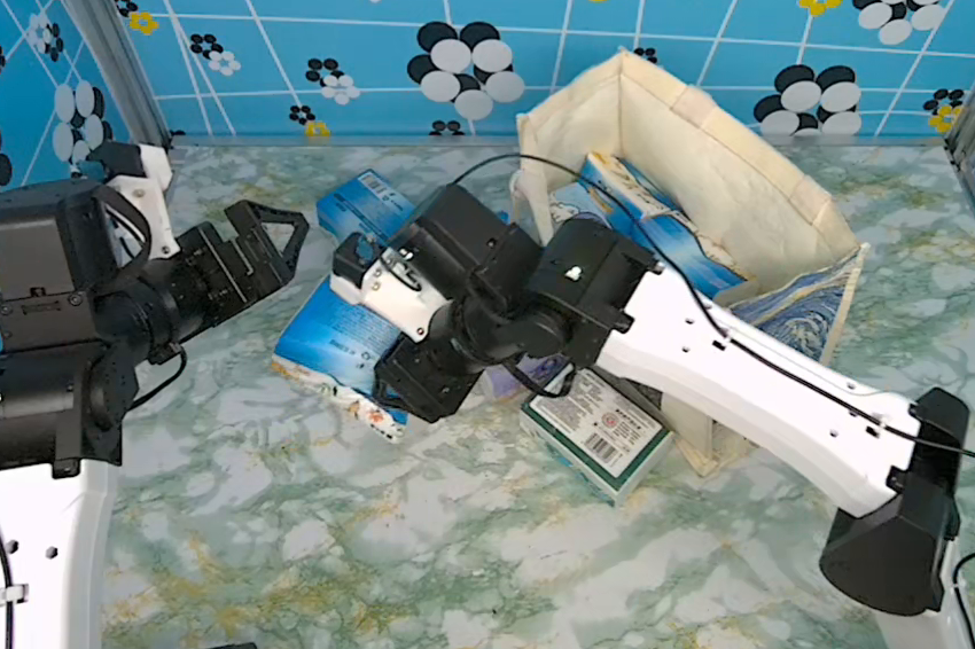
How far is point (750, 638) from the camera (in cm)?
81.1
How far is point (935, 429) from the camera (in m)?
0.480
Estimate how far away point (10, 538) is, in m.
0.403
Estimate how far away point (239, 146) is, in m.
1.242
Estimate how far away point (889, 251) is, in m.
1.105
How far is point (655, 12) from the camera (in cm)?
111.1
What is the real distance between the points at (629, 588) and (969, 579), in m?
0.340
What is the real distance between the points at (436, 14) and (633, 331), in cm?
72.3
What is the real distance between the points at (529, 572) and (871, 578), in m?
0.425
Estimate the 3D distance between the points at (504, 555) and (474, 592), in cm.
4.7
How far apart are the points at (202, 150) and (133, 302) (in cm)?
74.5
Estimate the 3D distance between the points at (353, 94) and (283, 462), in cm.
52.8
